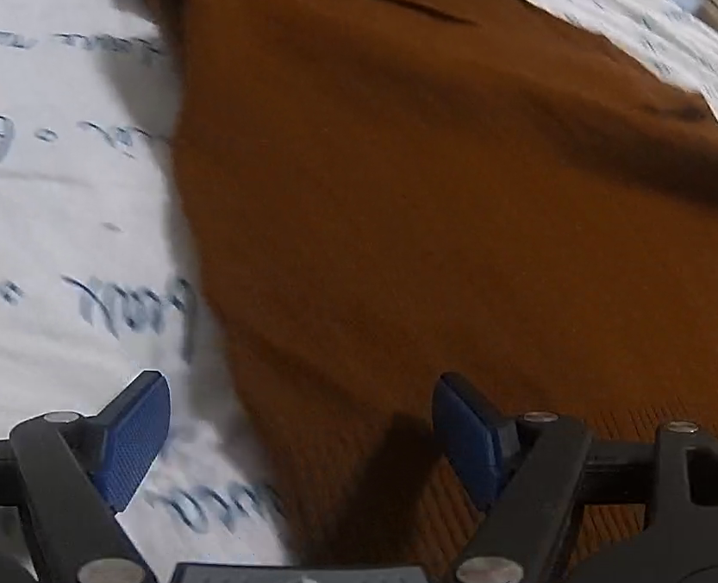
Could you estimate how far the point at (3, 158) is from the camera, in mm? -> About 171 millimetres.
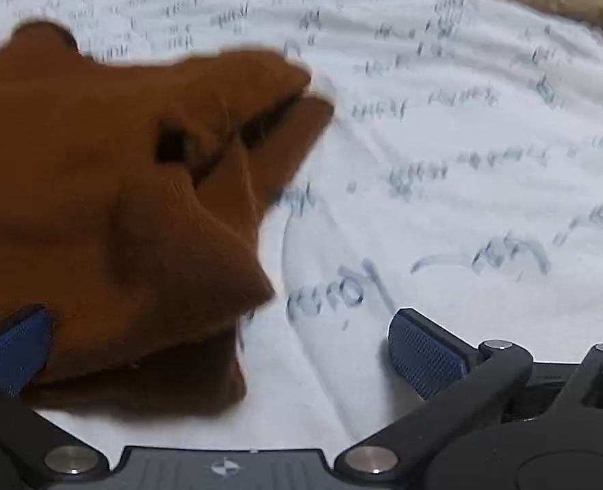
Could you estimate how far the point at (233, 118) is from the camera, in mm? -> About 179 millimetres.
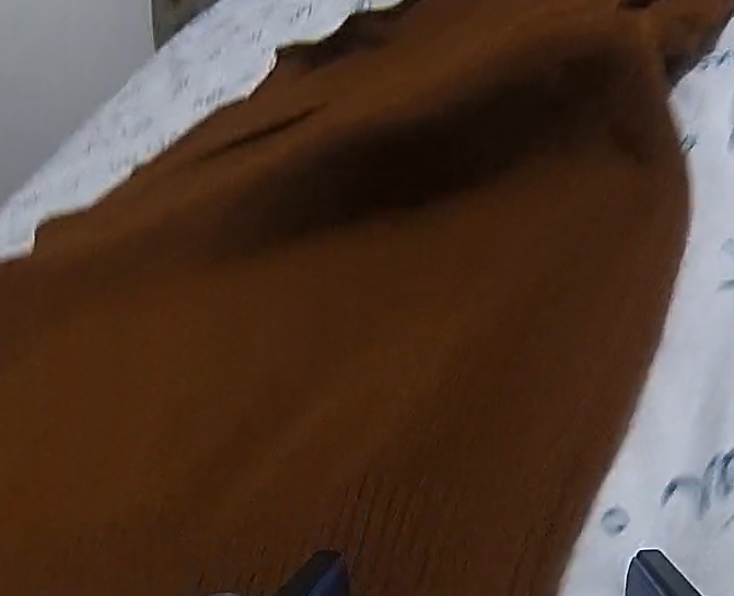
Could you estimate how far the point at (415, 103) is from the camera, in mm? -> About 289 millimetres.
